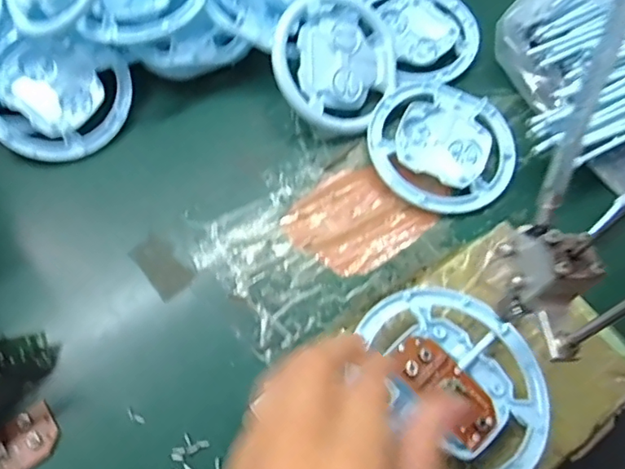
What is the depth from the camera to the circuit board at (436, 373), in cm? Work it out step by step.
Edges: (401, 341), (488, 434)
Real span parallel to the image plane ≈ 6.7 cm
Span in pixels = √((488 − 401)² + (434 − 341)²) = 127 px
Focal length ≈ 530 px
Distance = focal length × real span / span in pixels = 530 × 6.7 / 127 = 28.0 cm
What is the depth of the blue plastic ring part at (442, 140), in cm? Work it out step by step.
Edges: (367, 148), (517, 148)
Real span parallel to the image plane ≈ 10.9 cm
Span in pixels = 517 − 367 = 150 px
Distance = focal length × real span / span in pixels = 530 × 10.9 / 150 = 38.5 cm
